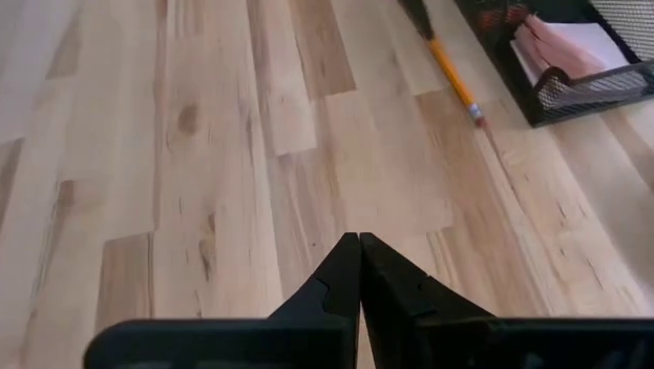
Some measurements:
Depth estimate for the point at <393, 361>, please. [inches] Looks like 2.7 inches.
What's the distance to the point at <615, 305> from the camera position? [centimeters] Somewhere near 20.3 centimeters.
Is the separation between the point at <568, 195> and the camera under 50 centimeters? Yes
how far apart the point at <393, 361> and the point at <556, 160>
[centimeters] Close to 24.4 centimeters.
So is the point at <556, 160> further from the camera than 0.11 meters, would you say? Yes
